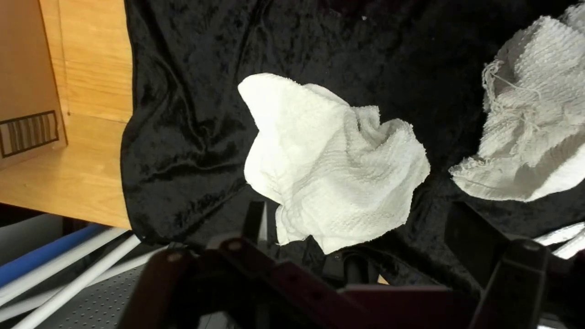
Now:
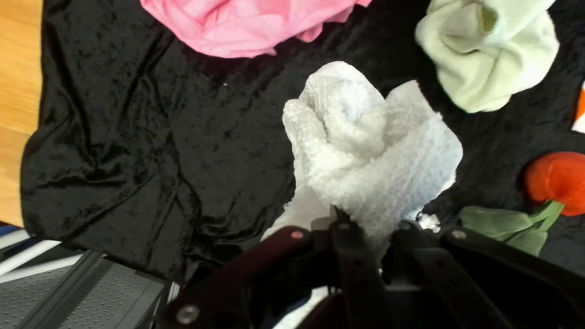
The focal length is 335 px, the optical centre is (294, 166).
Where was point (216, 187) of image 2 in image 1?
hidden
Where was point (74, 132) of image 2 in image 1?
[177, 110]
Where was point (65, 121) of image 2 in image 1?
[164, 98]
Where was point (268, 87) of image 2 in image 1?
[424, 12]
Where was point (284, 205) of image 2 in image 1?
[448, 170]
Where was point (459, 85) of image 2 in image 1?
out of view
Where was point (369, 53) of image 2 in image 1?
out of view
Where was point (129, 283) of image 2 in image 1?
hidden
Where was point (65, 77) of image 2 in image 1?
[159, 42]
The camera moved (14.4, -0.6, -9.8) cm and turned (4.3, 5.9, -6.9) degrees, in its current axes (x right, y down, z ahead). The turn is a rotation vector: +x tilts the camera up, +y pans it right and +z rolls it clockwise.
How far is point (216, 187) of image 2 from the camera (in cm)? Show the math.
Match in image 1: hidden, so can't triangulate
Depth by eye ≈ 49.2 cm
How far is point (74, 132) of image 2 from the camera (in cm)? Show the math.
Match in image 1: (177, 110)
Lens distortion: small
Without the rotation = (177, 110) rotated by (-4.3, -5.9, 6.9) degrees = (145, 118)
Shift in x = 145 - 74 = 71 px
Pixels from centre = 145 - 294 = -149 px
Depth = (focal length · move right - pixels from centre · move ahead) / shift = (335 · 14.4 - (-149) · (-9.8)) / 71 = (4824 - 1460.2) / 71 = 3363.8 / 71 = 47.4 cm
